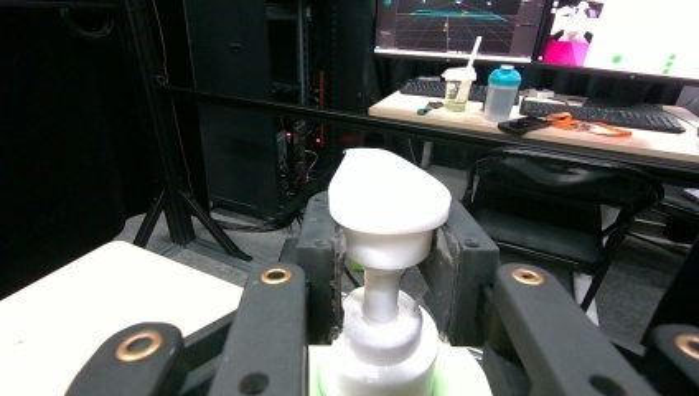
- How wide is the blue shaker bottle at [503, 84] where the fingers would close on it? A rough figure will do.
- 0.08 m
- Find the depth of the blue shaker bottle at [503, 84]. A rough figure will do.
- 1.02 m
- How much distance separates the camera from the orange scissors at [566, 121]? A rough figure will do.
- 1.06 m
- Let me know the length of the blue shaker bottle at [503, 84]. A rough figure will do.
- 0.16 m
